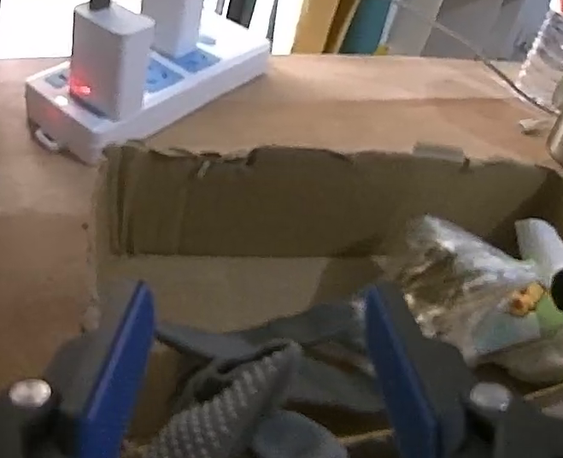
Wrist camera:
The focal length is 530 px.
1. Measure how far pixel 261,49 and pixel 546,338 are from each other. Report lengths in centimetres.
approx. 29.2 centimeters
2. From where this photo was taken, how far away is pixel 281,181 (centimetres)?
approx. 23.8 centimeters
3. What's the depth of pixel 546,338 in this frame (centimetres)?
approx. 23.5 centimeters
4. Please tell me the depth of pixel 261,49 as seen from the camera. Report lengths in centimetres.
approx. 39.3 centimeters
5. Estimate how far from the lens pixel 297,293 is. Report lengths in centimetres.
approx. 26.1 centimeters
